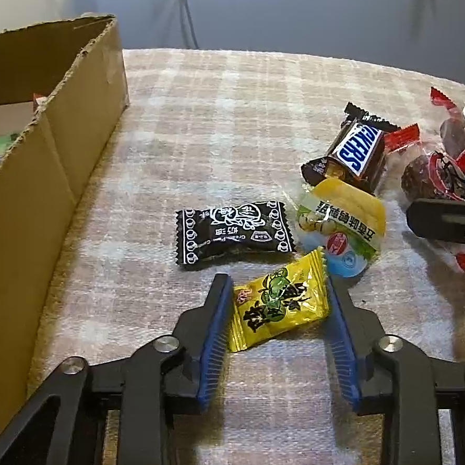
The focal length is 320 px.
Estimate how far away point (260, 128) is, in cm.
19.4
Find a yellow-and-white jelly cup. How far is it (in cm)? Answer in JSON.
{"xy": [342, 230], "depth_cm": 13.2}
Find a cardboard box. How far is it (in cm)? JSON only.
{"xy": [23, 188], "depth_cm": 8.6}
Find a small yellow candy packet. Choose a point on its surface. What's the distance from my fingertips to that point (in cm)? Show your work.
Where the fingertips would meet: pixel (278, 285), depth ≈ 13.1 cm
Small yellow candy packet: pixel (279, 306), depth ≈ 11.4 cm
Ahead = object depth - fingertip depth = 11.4 - 13.1 = -1.7 cm
Right of the fingertips ≈ 0.0 cm
Down from the fingertips ≈ 0.4 cm
Straight-line distance = sqrt(ahead^2 + right^2 + down^2) = sqrt((-1.7)^2 + 0.0^2 + 0.4^2) = 1.7 cm
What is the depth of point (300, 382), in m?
0.104
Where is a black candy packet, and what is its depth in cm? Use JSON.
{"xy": [232, 232], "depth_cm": 13.3}
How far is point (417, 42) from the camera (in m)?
0.630
